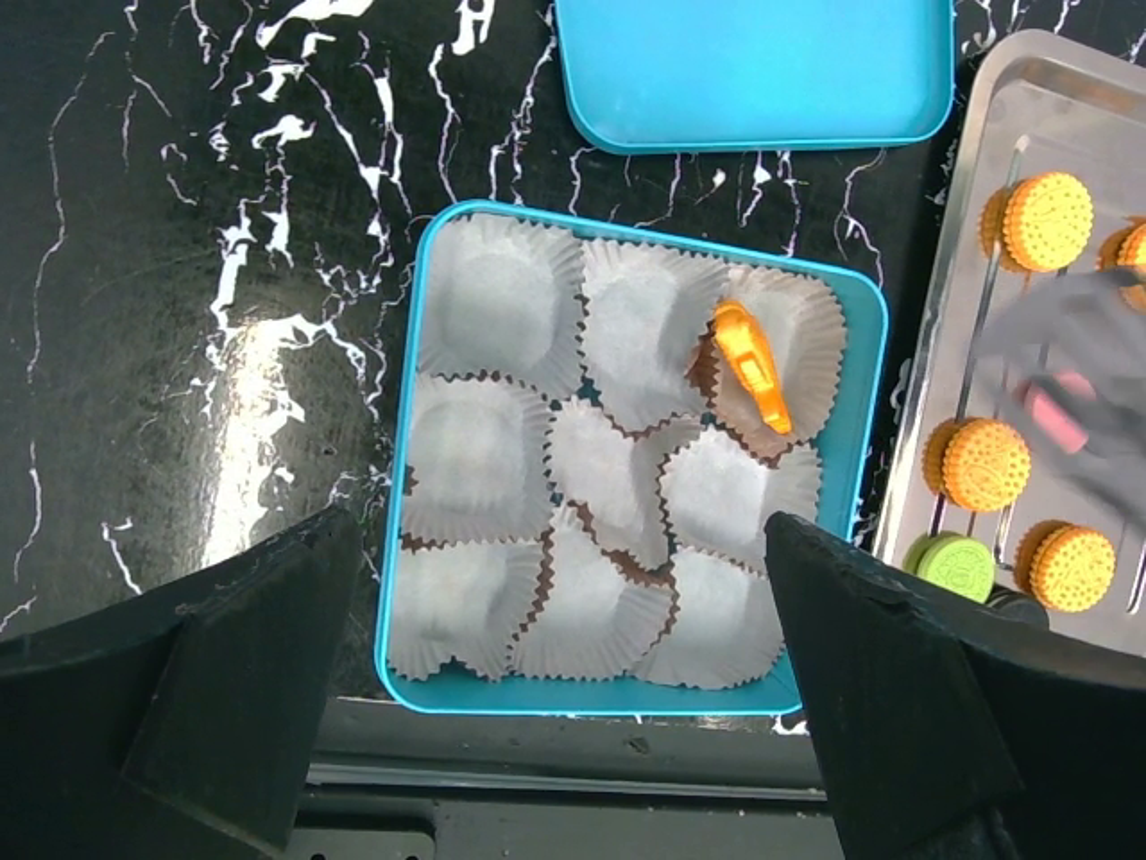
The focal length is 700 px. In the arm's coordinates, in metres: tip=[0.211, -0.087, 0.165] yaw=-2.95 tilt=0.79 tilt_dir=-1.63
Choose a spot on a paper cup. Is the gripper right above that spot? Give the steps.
Paper cup: at (475, 429)
Spot straight below the gripper: (490, 449)
Offset right in the picture: about -0.006 m
Offset up in the picture: about 0.008 m
Picture right, in the arm's axes = (cos(yaw), sin(yaw)) = (cos(-2.95), sin(-2.95)) = (-0.982, -0.190)
Picture up, in the arm's axes = (-sin(yaw), cos(yaw)) = (0.190, -0.982)
Move = offset right * picture right + offset up * picture up = -0.006 * (-0.982, -0.190) + 0.008 * (0.190, -0.982) = (0.007, -0.007) m
Goal = tip + move = (0.211, -0.087) + (0.007, -0.007) = (0.218, -0.094) m
Distance to move = sqrt(0.007^2 + (-0.007)^2) = 0.010 m
Lined up (within 0.02 m)? 0.010 < 0.02, so yes
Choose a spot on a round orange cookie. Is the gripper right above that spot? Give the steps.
Round orange cookie: at (989, 455)
Spot straight below the gripper: (490, 449)
Offset right in the picture: about 0.254 m
Offset up in the picture: about -0.010 m
Picture right, in the arm's axes = (cos(yaw), sin(yaw)) = (cos(-2.95), sin(-2.95)) = (-0.982, -0.190)
Picture up, in the arm's axes = (-sin(yaw), cos(yaw)) = (0.190, -0.982)
Move = offset right * picture right + offset up * picture up = 0.254 * (-0.982, -0.190) + (-0.010) * (0.190, -0.982) = (-0.251, -0.038) m
Goal = tip + move = (0.211, -0.087) + (-0.251, -0.038) = (-0.040, -0.125) m
Distance to move = sqrt((-0.251)^2 + (-0.038)^2) = 0.254 m
Lined up (within 0.02 m)? 0.254 >= 0.02, so no
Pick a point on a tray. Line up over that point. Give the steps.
Tray: at (1057, 106)
Spot straight below the gripper: (490, 449)
Offset right in the picture: about 0.289 m
Offset up in the picture: about 0.166 m
Picture right, in the arm's axes = (cos(yaw), sin(yaw)) = (cos(-2.95), sin(-2.95)) = (-0.982, -0.190)
Picture up, in the arm's axes = (-sin(yaw), cos(yaw)) = (0.190, -0.982)
Move = offset right * picture right + offset up * picture up = 0.289 * (-0.982, -0.190) + 0.166 * (0.190, -0.982) = (-0.252, -0.218) m
Goal = tip + move = (0.211, -0.087) + (-0.252, -0.218) = (-0.041, -0.305) m
Distance to move = sqrt((-0.252)^2 + (-0.218)^2) = 0.333 m
Lined up before moving (within 0.02 m)? 0.333 >= 0.02, so no
